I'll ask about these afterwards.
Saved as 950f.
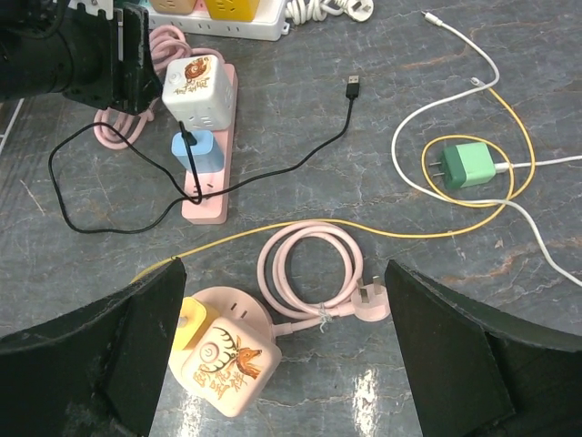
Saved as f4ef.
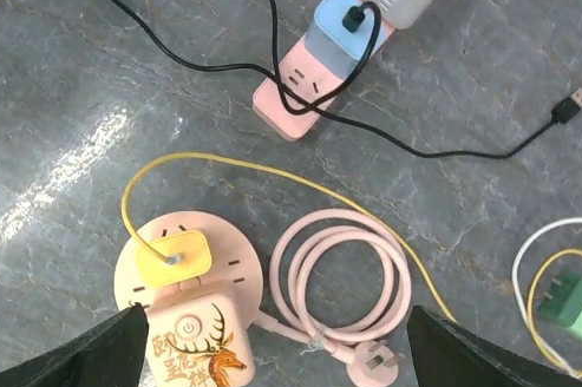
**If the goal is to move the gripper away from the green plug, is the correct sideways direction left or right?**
left

